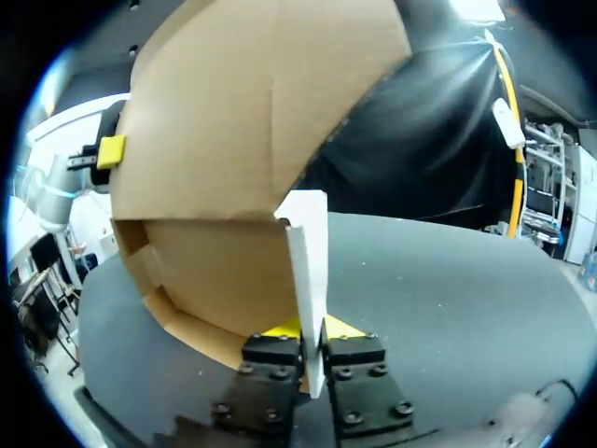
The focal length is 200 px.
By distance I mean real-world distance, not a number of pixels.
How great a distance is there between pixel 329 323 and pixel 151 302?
195 mm

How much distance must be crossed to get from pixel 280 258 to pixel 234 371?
0.119 metres

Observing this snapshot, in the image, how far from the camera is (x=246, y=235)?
0.106 metres

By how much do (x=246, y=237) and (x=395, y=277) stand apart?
22.0 centimetres

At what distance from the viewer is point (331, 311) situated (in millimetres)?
205

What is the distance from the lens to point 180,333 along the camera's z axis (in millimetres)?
164

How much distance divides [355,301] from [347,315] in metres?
0.027

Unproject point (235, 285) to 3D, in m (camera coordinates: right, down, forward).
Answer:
(-0.055, 0.033, 0.130)

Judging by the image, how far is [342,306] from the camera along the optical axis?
0.212m

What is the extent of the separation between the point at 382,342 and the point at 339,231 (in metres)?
0.302

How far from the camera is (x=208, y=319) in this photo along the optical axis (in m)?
0.169

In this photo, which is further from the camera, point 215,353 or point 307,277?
point 215,353

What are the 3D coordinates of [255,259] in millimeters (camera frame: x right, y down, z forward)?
(-33, 12, 112)

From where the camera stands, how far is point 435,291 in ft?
0.688

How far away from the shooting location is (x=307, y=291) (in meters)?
0.074

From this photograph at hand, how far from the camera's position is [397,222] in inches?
18.61

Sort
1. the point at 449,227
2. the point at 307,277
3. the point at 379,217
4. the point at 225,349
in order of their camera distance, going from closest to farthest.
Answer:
the point at 307,277 → the point at 225,349 → the point at 449,227 → the point at 379,217

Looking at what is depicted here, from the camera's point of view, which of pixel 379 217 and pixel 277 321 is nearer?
pixel 277 321

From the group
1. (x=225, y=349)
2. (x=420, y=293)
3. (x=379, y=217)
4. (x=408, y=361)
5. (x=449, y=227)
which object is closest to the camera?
(x=408, y=361)

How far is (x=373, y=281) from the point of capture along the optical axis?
252mm

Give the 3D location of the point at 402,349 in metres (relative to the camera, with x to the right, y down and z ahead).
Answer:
(0.083, 0.101, 0.144)

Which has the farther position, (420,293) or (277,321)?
(420,293)

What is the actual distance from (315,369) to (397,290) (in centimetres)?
17.1
